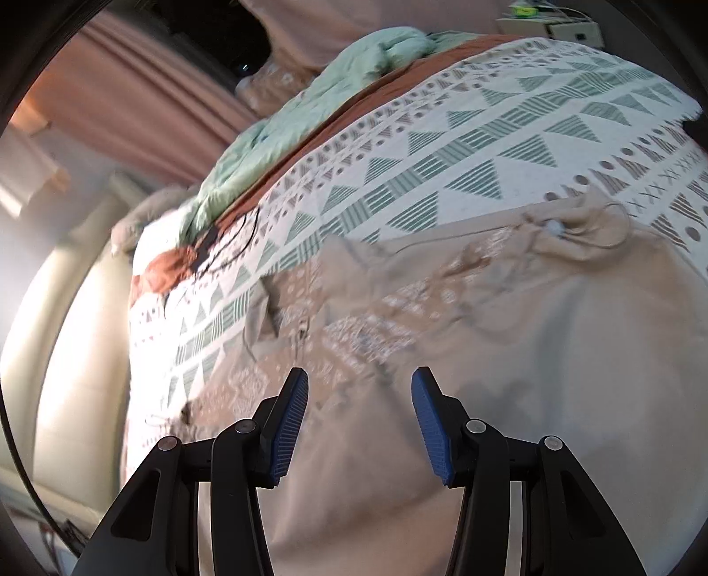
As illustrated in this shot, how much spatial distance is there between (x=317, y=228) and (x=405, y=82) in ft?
1.65

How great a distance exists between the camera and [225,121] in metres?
1.02

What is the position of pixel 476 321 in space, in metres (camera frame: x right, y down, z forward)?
(0.083, 0.011, 0.180)

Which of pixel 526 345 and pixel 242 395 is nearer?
pixel 526 345

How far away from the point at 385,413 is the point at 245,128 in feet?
4.71

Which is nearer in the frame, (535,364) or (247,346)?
(535,364)

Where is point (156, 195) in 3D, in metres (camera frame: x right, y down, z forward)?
(-1.039, -0.565, 1.041)

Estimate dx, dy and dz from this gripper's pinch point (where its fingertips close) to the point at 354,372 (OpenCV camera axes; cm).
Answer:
(-0.5, 1.9, 9.1)

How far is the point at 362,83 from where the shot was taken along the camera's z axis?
24.41 inches

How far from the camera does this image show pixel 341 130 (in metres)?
0.53

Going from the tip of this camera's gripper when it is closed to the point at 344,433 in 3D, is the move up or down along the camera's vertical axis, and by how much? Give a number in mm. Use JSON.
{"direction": "down", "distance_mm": 62}

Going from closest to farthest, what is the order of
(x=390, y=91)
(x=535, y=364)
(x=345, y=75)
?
1. (x=535, y=364)
2. (x=390, y=91)
3. (x=345, y=75)

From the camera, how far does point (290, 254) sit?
0.40 m

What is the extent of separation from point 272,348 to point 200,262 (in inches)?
21.77

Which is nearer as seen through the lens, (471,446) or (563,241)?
(471,446)

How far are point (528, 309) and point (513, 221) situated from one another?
0.08 metres

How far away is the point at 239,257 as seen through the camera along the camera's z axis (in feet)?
1.75

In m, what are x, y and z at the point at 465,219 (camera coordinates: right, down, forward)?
(0.098, -0.078, 0.229)

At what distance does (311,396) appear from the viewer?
0.23 meters

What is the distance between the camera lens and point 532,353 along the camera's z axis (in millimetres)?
145

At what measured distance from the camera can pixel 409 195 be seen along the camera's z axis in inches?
11.95

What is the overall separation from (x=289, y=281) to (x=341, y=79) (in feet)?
2.90

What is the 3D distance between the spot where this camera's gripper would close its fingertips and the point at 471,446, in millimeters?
69

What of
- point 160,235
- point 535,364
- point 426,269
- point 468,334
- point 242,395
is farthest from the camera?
point 160,235

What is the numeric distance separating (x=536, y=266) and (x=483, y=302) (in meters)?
0.05

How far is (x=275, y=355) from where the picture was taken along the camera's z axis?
291 mm

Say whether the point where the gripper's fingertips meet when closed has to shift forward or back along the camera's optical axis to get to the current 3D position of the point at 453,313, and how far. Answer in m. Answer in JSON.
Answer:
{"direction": "forward", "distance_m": 0.065}
